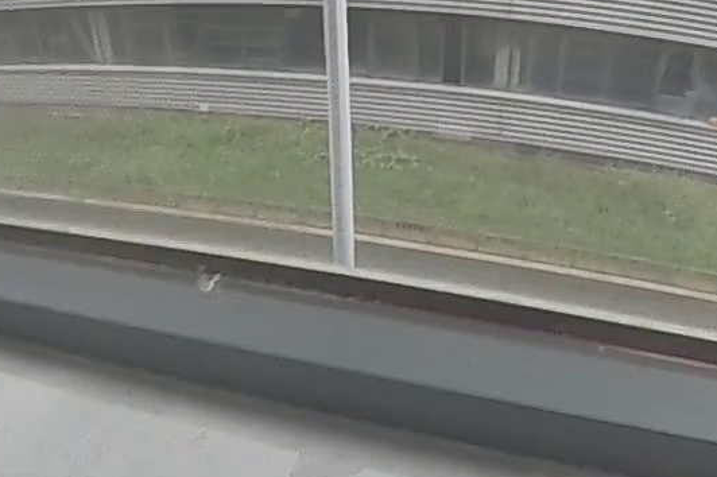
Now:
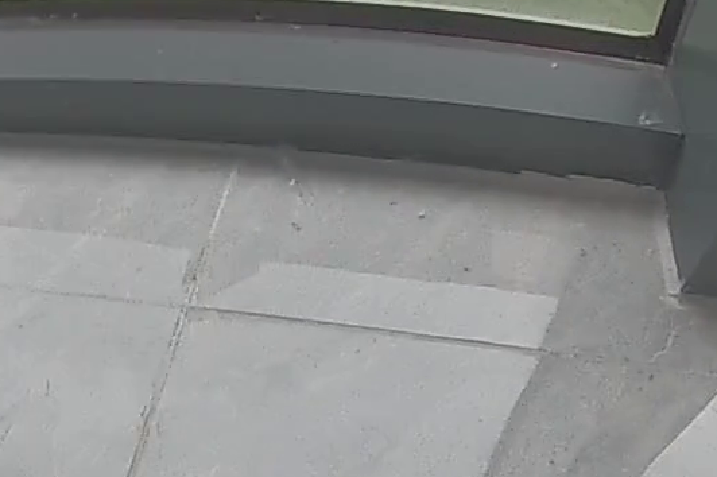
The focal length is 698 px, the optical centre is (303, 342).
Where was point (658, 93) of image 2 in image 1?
out of view
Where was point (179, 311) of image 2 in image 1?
out of view
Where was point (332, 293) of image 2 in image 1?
out of view
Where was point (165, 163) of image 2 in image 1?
[470, 472]
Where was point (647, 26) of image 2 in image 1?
out of view
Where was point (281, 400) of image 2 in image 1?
out of view
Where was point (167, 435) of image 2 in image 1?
out of view
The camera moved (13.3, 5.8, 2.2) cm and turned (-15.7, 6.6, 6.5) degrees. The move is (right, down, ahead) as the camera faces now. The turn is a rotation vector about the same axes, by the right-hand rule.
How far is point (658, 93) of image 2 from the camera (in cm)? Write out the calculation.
Match in image 1: out of view, so can't triangulate
Depth ~ 34.7 cm
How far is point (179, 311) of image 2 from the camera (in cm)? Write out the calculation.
Match in image 1: out of view, so can't triangulate
Depth ~ 34.1 cm
